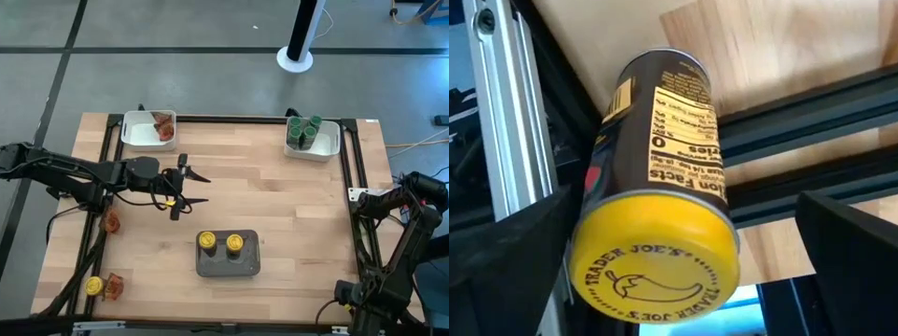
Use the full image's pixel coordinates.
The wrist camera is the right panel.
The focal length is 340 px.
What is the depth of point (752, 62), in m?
0.17
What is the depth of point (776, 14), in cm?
15.6
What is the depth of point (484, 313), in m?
0.06
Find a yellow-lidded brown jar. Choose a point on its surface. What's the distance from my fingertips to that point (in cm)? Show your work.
Where the fingertips would meet: pixel (689, 204), depth ≈ 10.9 cm
Yellow-lidded brown jar: pixel (658, 200), depth ≈ 9.4 cm
Ahead = object depth - fingertip depth = 9.4 - 10.9 = -1.5 cm
Right of the fingertips ≈ -1.0 cm
Down from the fingertips ≈ -0.4 cm
Total distance = √(ahead² + right² + down²) = √((-1.5)² + (-1.0)² + (-0.4)²) = 1.8 cm
